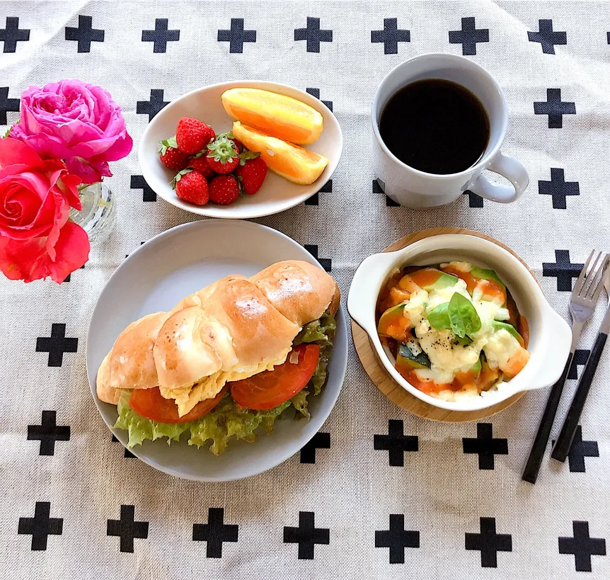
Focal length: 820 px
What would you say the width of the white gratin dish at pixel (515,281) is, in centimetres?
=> ~15.0 cm
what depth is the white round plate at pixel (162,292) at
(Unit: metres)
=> ~0.614 m
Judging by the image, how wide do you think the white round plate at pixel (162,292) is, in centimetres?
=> ~19.3 cm
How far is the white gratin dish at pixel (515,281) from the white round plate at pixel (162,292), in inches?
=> ~10.1 in
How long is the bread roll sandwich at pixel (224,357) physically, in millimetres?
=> ~175 mm
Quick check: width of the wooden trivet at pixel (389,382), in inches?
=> ~5.3 in
